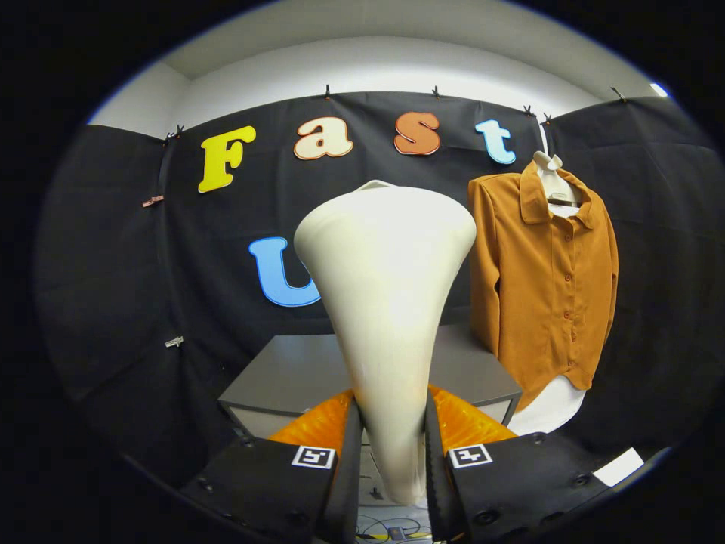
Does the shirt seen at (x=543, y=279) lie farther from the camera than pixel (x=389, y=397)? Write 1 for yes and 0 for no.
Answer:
1
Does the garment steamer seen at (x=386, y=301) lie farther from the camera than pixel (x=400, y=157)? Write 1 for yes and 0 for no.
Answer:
0
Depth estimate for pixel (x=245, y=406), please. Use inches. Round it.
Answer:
15
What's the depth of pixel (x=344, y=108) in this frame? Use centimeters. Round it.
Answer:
80
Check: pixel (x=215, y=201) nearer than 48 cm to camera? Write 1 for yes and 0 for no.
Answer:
0
